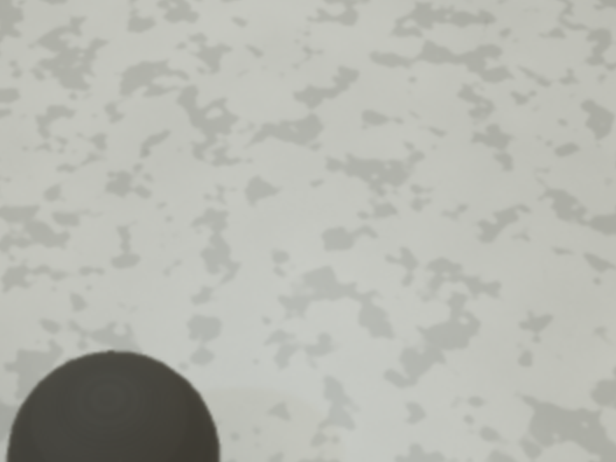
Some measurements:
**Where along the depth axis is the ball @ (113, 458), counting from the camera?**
24.4 centimetres

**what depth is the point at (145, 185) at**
33.6 centimetres

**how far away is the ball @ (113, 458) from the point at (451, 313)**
9.8 centimetres

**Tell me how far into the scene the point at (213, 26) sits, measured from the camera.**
37.5 centimetres

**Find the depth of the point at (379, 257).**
32.5 centimetres

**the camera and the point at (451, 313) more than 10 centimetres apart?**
Yep

